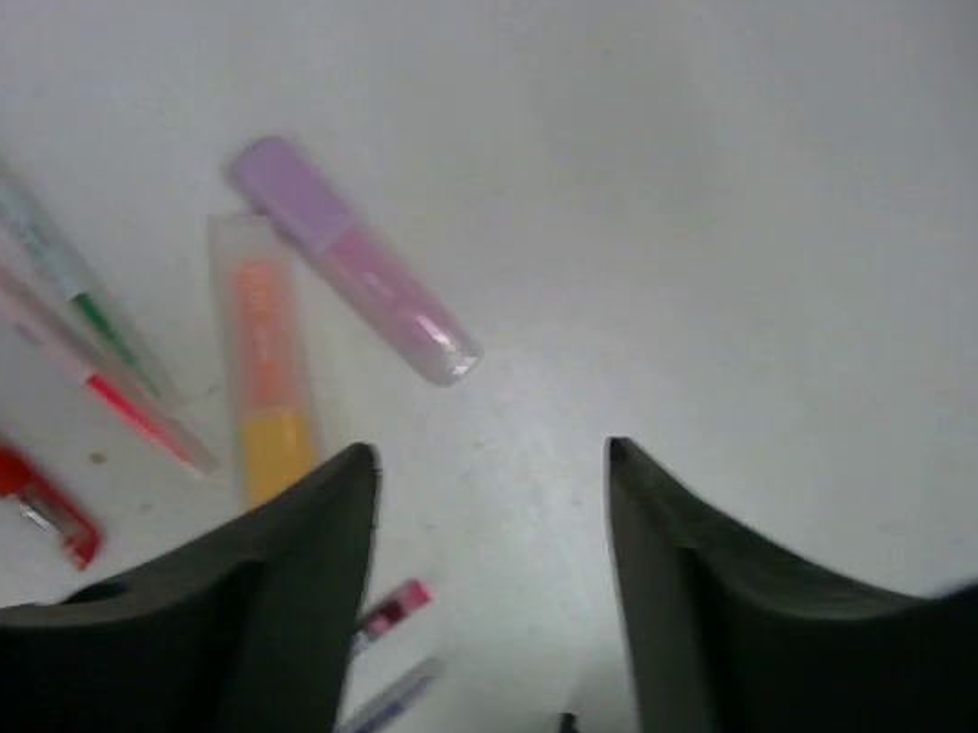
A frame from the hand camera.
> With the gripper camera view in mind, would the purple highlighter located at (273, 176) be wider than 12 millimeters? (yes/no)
yes
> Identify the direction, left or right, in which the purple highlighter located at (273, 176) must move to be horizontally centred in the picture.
right
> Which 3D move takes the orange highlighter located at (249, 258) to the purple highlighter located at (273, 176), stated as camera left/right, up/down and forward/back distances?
right by 10 millimeters, up by 30 millimeters and back by 4 millimeters
